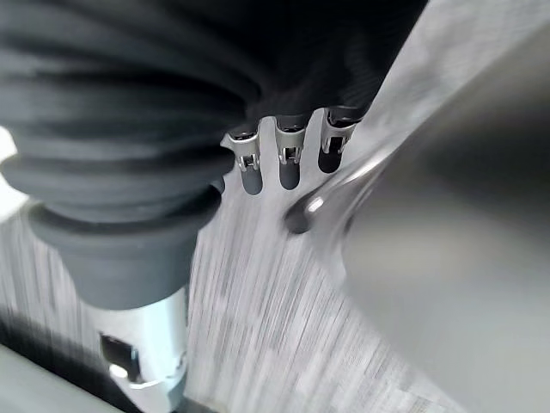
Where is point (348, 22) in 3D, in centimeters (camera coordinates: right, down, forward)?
(2.3, -5.2, 7.1)

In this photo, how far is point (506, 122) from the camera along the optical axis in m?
0.137

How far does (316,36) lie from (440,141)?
0.133 m

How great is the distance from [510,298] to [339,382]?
2.281ft

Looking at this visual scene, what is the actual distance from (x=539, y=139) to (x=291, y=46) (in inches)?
5.41

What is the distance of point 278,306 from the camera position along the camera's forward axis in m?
0.695

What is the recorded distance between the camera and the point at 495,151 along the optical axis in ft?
0.463

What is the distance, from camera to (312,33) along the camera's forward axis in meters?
0.068

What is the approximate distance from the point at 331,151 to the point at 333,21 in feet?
0.443

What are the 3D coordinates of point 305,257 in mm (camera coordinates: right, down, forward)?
(102, 88, 631)

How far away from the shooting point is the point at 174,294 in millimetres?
90

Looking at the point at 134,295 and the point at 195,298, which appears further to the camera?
the point at 195,298

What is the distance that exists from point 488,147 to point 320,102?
4.19 inches

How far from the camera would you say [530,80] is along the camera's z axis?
13.4 cm

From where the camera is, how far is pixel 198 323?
0.760 m

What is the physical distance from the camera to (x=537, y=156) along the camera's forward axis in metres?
0.129

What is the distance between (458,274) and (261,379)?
2.450ft

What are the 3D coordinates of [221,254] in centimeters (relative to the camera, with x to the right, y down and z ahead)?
(-10.2, 8.6, 67.8)

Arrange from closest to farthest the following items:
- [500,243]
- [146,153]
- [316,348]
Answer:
[146,153]
[500,243]
[316,348]

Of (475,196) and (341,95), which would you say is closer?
(341,95)

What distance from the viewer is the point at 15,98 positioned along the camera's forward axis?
0.045 metres

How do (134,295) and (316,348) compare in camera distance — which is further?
(316,348)

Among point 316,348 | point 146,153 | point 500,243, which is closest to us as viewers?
point 146,153
